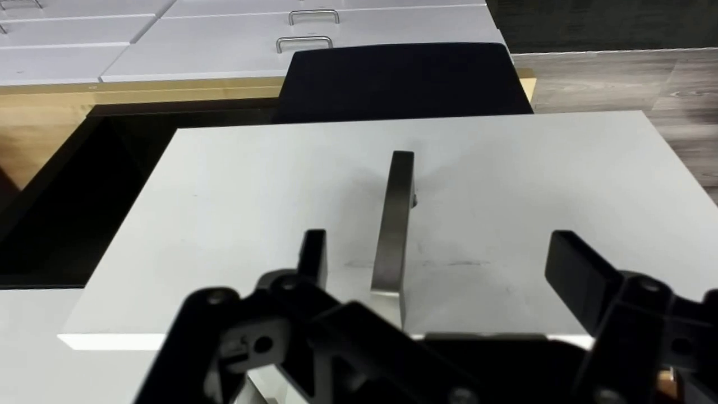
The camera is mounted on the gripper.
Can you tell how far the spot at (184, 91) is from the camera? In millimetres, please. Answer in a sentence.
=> The distance from the camera to the spot at (184, 91) is 741mm.
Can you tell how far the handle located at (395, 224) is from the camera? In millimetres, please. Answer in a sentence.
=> The distance from the camera to the handle located at (395, 224) is 181mm.
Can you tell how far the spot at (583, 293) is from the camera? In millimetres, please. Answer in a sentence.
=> The distance from the camera to the spot at (583, 293) is 137mm.
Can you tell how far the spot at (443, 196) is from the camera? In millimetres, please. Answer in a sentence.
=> The distance from the camera to the spot at (443, 196) is 235mm.
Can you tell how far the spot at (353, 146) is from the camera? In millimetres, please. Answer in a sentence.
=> The distance from the camera to the spot at (353, 146) is 278mm.
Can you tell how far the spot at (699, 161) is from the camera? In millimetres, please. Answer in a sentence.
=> The distance from the camera to the spot at (699, 161) is 1830mm.
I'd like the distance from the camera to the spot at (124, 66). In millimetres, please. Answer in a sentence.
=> Seen from the camera, the spot at (124, 66) lies at a depth of 802mm.
